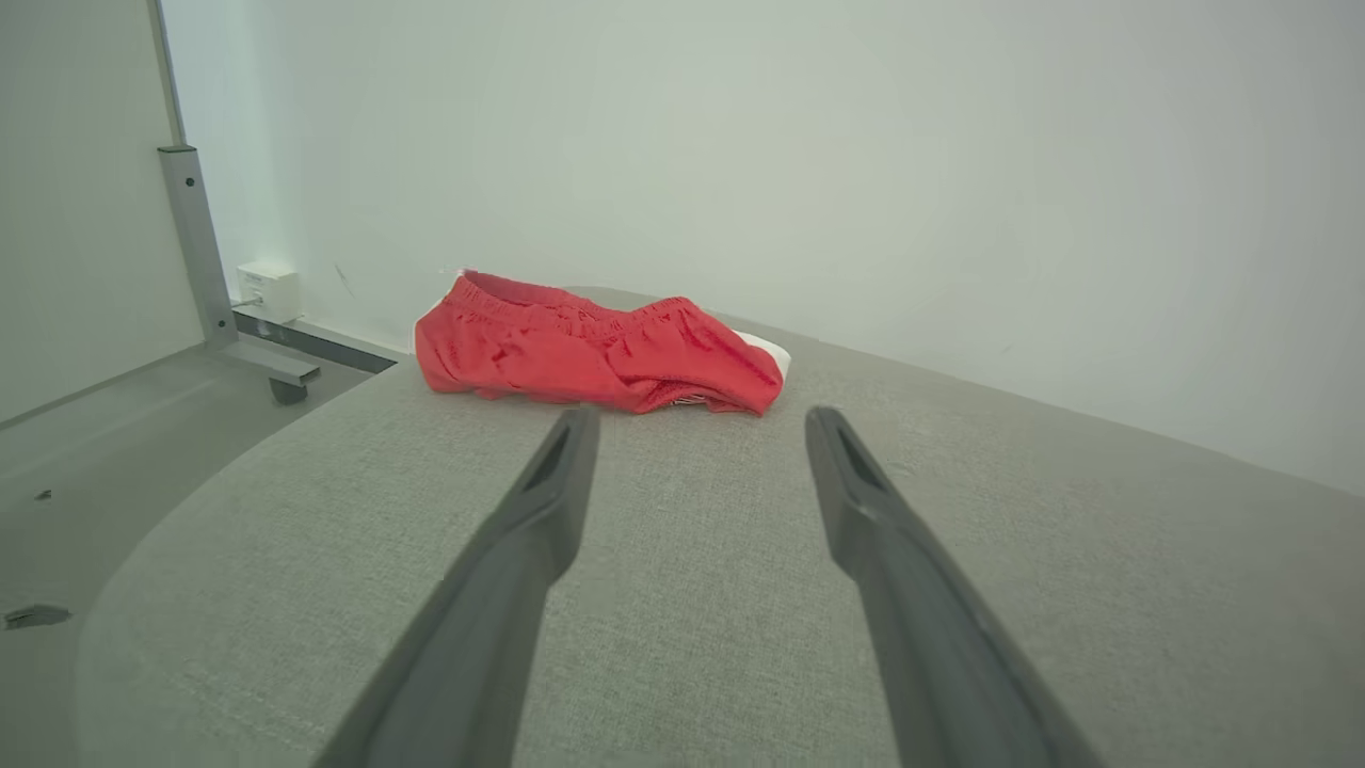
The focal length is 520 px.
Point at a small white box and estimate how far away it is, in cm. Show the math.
Pixel: (268, 281)
Opposite edges: (267, 262), (271, 321)
Span in the image = sqrt((271 - 267)^2 + (321 - 262)^2) = 59 px
Real span ≈ 10.2 cm
Depth = focal length * real span / span in the image = 520 * 10.2 / 59 = 89.9 cm
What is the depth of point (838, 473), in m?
0.086
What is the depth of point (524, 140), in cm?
71.1
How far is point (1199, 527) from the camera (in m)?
0.339
